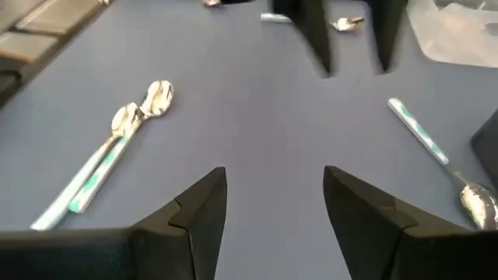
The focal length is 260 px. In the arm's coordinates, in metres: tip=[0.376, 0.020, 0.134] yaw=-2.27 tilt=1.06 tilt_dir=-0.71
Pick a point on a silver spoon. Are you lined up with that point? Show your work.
Silver spoon: at (50, 217)
Where the gripper would land, going straight down: (257, 268)
Gap right in the picture ≈ -0.193 m
Gap up in the picture ≈ 0.042 m
Picture right, in the arm's axes = (cos(yaw), sin(yaw)) = (cos(-2.27), sin(-2.27)) = (-0.644, -0.765)
Picture up, in the arm's axes = (-sin(yaw), cos(yaw)) = (0.765, -0.644)
Move = gap right × picture right + gap up × picture up = -0.193 × (-0.644, -0.765) + 0.042 × (0.765, -0.644) = (0.156, 0.121) m
New position = tip + move = (0.376, 0.020) + (0.156, 0.121) = (0.532, 0.141) m
Length of the move = √(0.156² + 0.121²) = 0.197 m
Lined up (within 0.02 m)? 0.197 ≥ 0.02, so no
